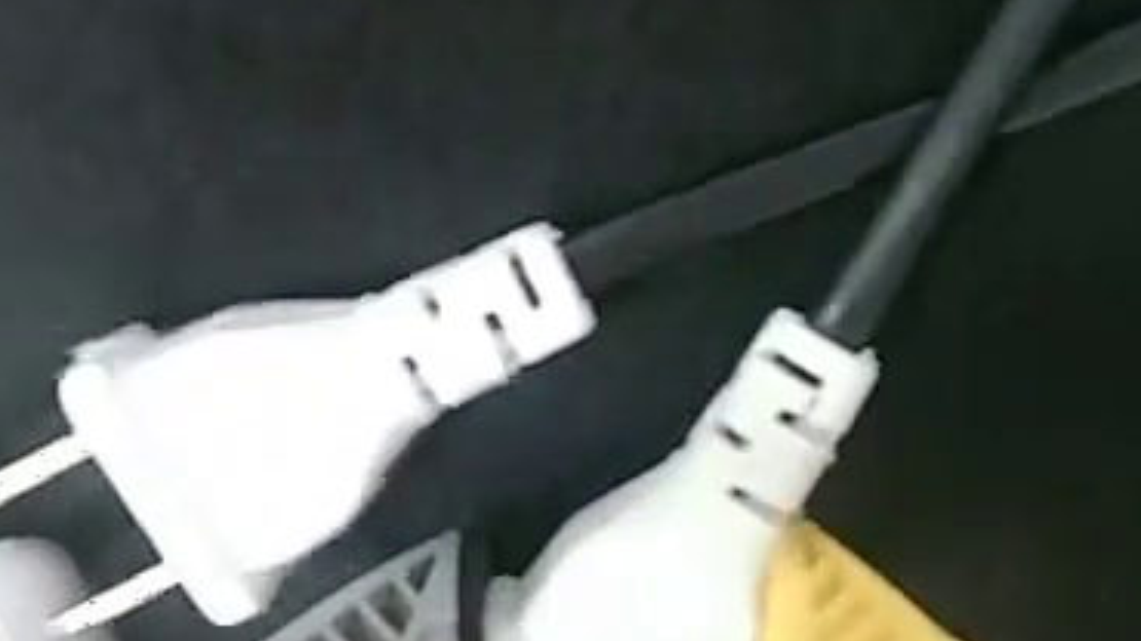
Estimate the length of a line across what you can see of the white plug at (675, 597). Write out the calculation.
Physical size ≈ 1.8 cm
Edges: (547, 547), (756, 629)
Apparent size = √((756 − 547)² + (629 − 547)²) = 225 px
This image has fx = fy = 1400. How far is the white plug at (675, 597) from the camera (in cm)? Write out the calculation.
Distance = focal length × physical size ÷ apparent size = 1400 × 1.8 ÷ 225 = 11.2 cm
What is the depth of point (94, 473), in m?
0.124
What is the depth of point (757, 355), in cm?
11.3
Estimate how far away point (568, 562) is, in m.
0.113
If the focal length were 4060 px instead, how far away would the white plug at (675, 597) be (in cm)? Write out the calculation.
Distance = focal length × physical size ÷ apparent size = 4060 × 1.8 ÷ 225 = 32.5 cm
